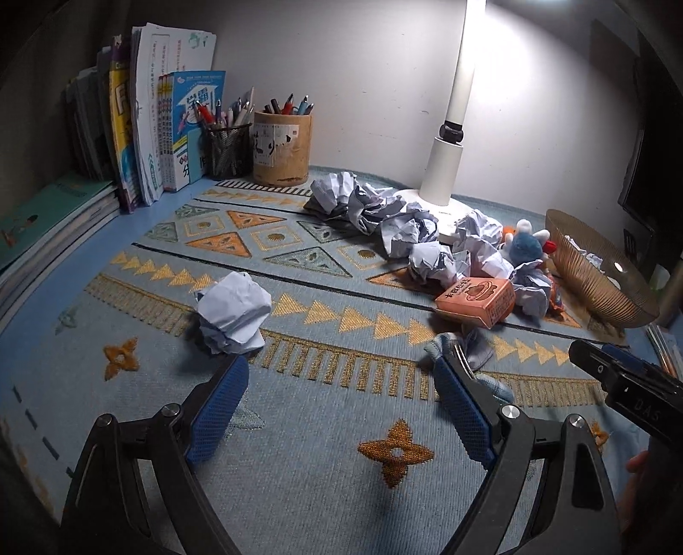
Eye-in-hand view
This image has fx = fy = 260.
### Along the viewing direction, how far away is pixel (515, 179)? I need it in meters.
around 0.379m

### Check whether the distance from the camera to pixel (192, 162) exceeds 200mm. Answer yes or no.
yes

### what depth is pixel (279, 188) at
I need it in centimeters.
around 39.3cm

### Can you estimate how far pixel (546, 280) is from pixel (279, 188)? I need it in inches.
around 15.4in

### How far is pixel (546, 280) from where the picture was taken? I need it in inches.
around 8.2in

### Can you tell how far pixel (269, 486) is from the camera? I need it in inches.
around 4.1in

